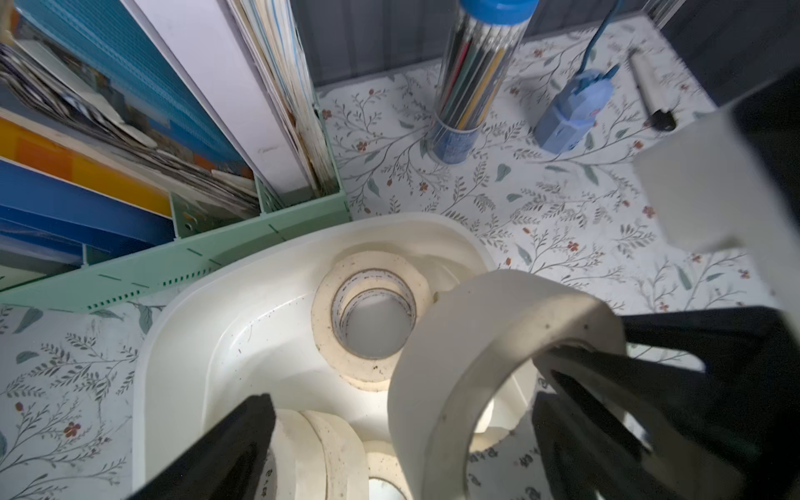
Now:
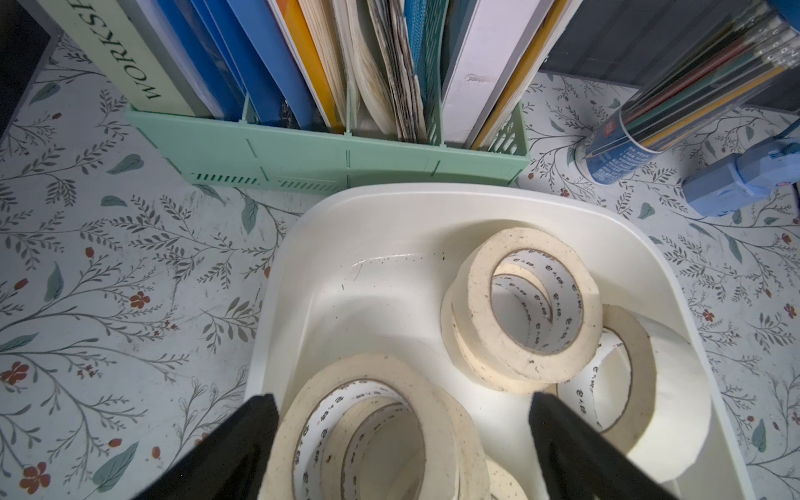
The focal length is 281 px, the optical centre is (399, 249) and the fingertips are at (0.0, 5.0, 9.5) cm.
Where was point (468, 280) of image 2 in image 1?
[312, 320]
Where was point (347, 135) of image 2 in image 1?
[177, 240]
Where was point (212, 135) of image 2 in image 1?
[69, 283]
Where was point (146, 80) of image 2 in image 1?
out of view
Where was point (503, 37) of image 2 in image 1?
[256, 121]
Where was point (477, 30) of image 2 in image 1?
[233, 124]
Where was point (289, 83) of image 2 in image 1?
[115, 219]
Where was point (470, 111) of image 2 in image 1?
[288, 167]
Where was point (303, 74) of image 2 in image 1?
[127, 204]
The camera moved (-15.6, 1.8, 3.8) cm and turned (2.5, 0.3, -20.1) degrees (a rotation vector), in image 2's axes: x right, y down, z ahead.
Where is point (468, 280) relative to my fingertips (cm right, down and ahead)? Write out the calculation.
Match in image 1: (312, 320)
Lens distortion: small
Corrected for the turn = (312, 320) rotated by (-2.5, -0.3, 20.1) degrees = (288, 298)
Parallax in x = 288 - 468 = -180 px
Pixels from centre = 288 - 399 = -111 px
Depth = (focal length * move right - pixels from centre * move ahead) / parallax = (281 * (-15.6) - (-111) * 3.8) / (-180) = (-4383.6 - (-421.8)) / (-180) = -3961.8 / (-180) = 22.0 cm
Right of the camera ~ 5.5 cm
Down from the camera ~ 2.3 cm
From the fingertips = (right, down, depth) - fingertips = (5.5, 2.3, 22.0) - (0.0, 5.0, 9.5) = (5.5, -2.7, 12.5) cm
Would closing now pinch that exact spot? no
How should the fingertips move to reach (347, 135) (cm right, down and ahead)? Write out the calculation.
Match in image 1: (177, 240)
Lens distortion: small
Corrected for the turn = (177, 240) rotated by (-2.5, -0.3, 20.1) degrees = (191, 176)
Parallax in x = 191 - 347 = -156 px
Pixels from centre = 191 - 399 = -208 px
Depth = (focal length * move right - pixels from centre * move ahead) / parallax = (281 * (-15.6) - (-208) * 3.8) / (-156) = (-4383.6 - (-790.4)) / (-156) = -3593.2 / (-156) = 23.0 cm
Right of the camera ~ -4.3 cm
Down from the camera ~ -8.7 cm
From the fingertips = (right, down, depth) - fingertips = (-4.3, -8.7, 23.0) - (0.0, 5.0, 9.5) = (-4.3, -13.7, 13.5) cm
Would closing now pinch that exact spot? no
